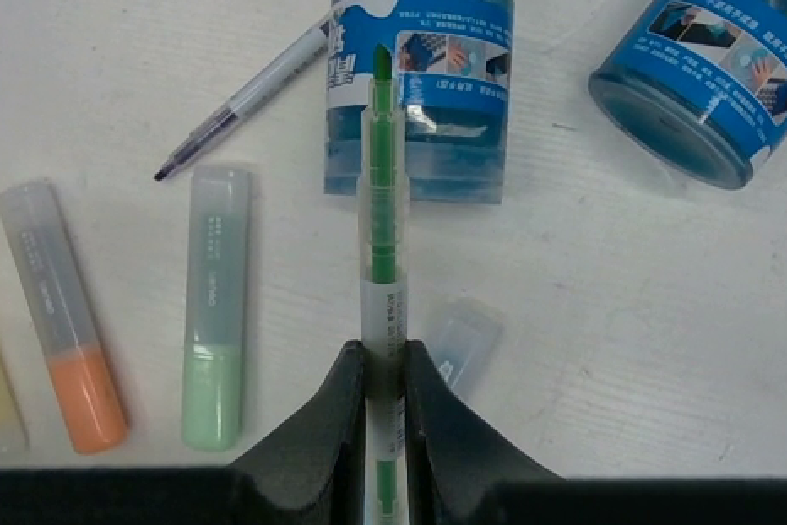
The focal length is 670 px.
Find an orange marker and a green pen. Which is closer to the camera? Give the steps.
Orange marker: pixel (32, 220), depth ≈ 27.8 cm
Green pen: pixel (382, 186), depth ≈ 12.4 cm
Compare the depths: 12.4 < 27.8
Closer to the camera: green pen
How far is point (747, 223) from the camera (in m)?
0.258
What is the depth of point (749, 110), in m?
0.197
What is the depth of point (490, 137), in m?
0.217
